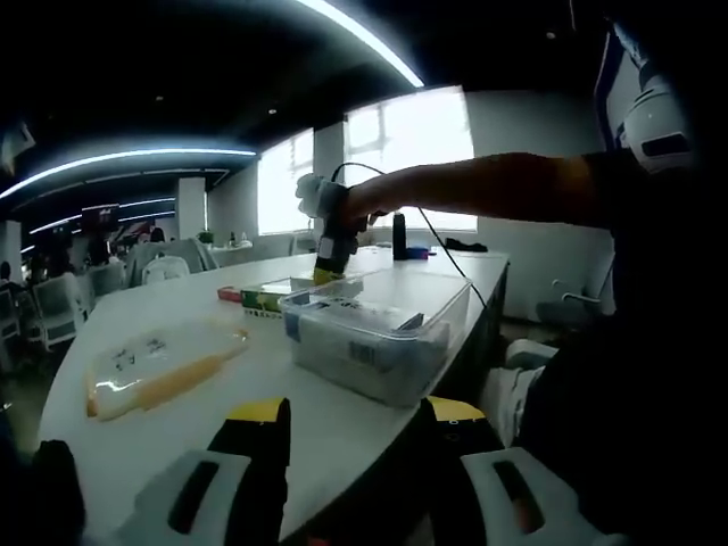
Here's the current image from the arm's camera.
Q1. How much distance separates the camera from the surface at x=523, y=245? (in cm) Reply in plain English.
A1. From the lens, the surface at x=523, y=245 is about 196.2 cm away.

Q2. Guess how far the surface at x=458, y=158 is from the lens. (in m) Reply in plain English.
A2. Seen from the camera, the surface at x=458, y=158 lies at a depth of 2.156 m.

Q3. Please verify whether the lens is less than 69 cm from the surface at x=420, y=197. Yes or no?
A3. Yes.

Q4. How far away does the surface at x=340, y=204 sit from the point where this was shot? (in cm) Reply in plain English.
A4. Seen from the camera, the surface at x=340, y=204 lies at a depth of 35.9 cm.

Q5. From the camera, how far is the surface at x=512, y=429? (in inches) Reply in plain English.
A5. Relative to the camera, the surface at x=512, y=429 sits at a depth of 8.1 in.

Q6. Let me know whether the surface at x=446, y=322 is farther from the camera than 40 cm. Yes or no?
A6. No.

